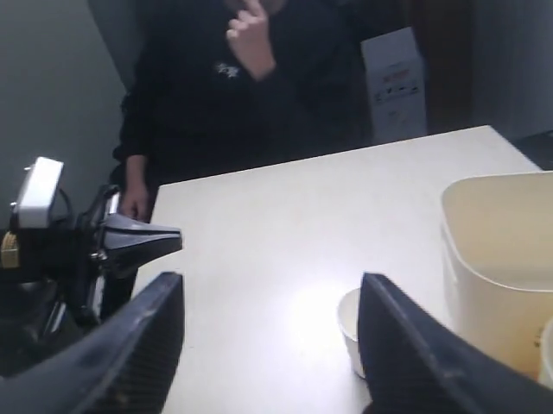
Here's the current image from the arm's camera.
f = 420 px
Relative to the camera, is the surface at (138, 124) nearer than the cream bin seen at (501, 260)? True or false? False
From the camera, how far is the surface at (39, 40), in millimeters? I'd say 1210 mm.
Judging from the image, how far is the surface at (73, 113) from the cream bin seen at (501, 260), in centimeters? Somewhere around 122.8 cm.
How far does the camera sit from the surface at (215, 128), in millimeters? 1024 mm from the camera.
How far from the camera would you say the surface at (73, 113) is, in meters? Estimated at 1.315 m.
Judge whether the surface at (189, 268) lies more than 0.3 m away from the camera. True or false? True
